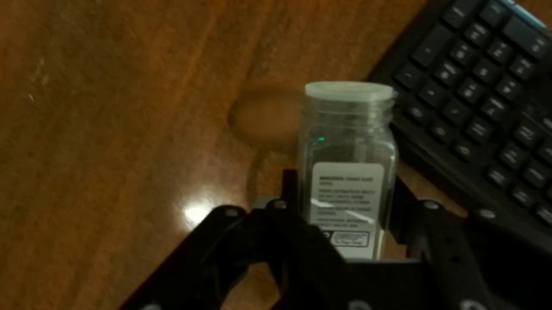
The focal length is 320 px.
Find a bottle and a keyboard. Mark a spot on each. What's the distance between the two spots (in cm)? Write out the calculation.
Bottle: at (347, 157), depth ≈ 13.4 cm
Keyboard: at (464, 66), depth ≈ 21.6 cm
Gap in the image plane ≈ 11.6 cm
Depth gap = 21.6 - 13.4 = 8.2 cm
Straight-line distance = sqrt(gap in the image plane^2 + depth gap^2) = sqrt(11.6^2 + 8.2^2) = 14.2 cm
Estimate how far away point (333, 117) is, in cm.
13.3
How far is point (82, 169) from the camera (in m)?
0.229
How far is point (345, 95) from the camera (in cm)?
13.0
